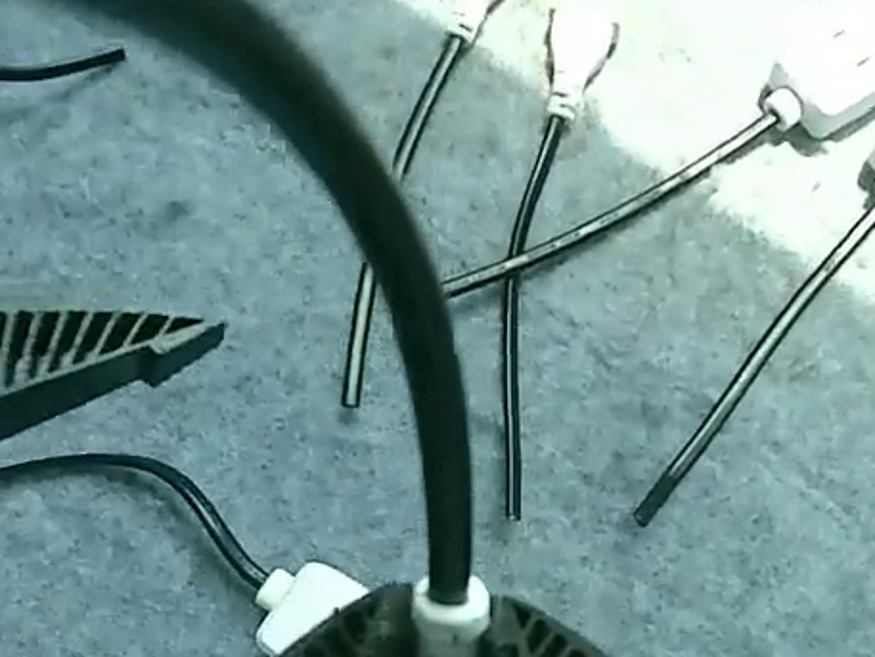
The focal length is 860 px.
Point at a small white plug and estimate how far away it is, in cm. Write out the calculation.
Location: (584, 33)
Edges: (548, 60), (607, 60)
Size in pixels = 607 - 548 = 59 px
True size: about 1.9 cm
Depth = focal length * true size / size in pixels = 860 * 1.9 / 59 = 27.7 cm
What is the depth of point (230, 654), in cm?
25.2
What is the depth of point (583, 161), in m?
0.275
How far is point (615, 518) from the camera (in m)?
0.255
